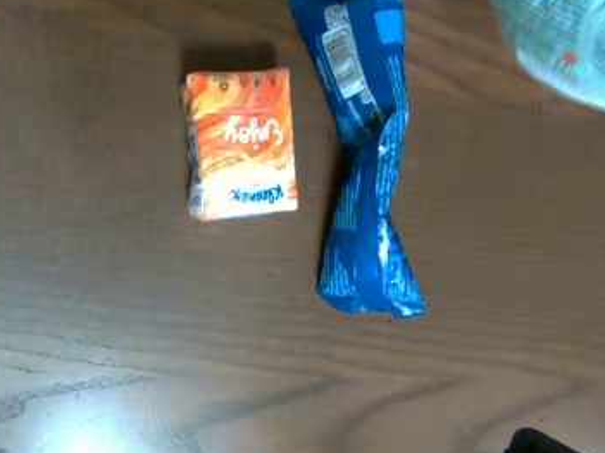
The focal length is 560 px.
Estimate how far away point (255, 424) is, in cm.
33.2
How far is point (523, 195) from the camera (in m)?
0.361
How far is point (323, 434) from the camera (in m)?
0.344
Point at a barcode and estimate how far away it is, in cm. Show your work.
Position in the image: (342, 55)
Endpoints: (334, 30), (355, 94)
Apparent span = sqrt((355 - 334)**2 + (94 - 30)**2) = 67 px
Physical span ~ 3.5 cm
Depth = focal length * physical span / apparent span = 560 * 3.5 / 67 = 29.3 cm
